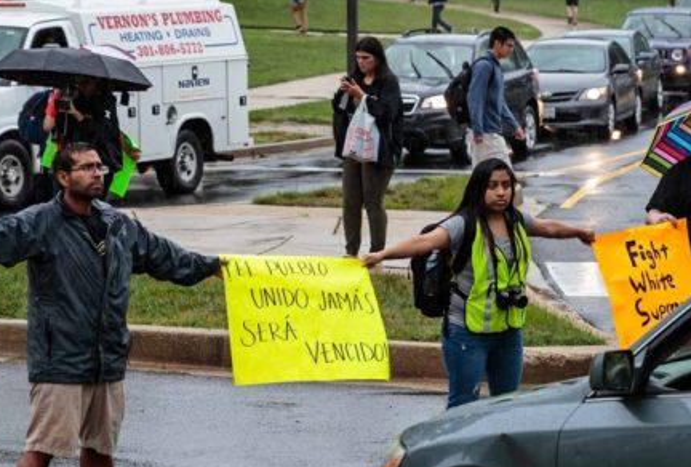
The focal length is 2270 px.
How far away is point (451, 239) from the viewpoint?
9.38 metres

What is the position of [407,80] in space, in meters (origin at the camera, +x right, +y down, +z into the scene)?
(0.84, -2.09, 31.17)

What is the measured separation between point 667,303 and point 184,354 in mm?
5154

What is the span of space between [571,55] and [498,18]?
33.4m

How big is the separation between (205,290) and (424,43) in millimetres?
16253

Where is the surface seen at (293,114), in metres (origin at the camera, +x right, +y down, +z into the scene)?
(-0.85, -1.95, 37.28)

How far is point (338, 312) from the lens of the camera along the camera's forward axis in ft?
31.6

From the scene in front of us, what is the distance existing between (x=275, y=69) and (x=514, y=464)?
4023 centimetres

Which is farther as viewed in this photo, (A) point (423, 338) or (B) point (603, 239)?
(A) point (423, 338)

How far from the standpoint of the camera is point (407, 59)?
3197 centimetres

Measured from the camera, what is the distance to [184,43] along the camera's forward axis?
25640mm

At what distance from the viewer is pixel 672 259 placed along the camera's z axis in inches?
402

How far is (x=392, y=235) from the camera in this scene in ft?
67.8

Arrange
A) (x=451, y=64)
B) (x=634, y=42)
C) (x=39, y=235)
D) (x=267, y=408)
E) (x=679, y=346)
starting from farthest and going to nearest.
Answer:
1. (x=634, y=42)
2. (x=451, y=64)
3. (x=267, y=408)
4. (x=39, y=235)
5. (x=679, y=346)

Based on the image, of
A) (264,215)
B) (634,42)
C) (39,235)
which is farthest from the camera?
(634,42)

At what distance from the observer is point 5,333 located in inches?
591

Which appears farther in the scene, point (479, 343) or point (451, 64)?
point (451, 64)

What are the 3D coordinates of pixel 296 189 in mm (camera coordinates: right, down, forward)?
(-563, -507, 26272)

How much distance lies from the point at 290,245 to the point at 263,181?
826 centimetres

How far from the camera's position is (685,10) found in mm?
43343

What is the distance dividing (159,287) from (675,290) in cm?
686

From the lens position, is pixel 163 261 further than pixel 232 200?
No

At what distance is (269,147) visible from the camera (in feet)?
107
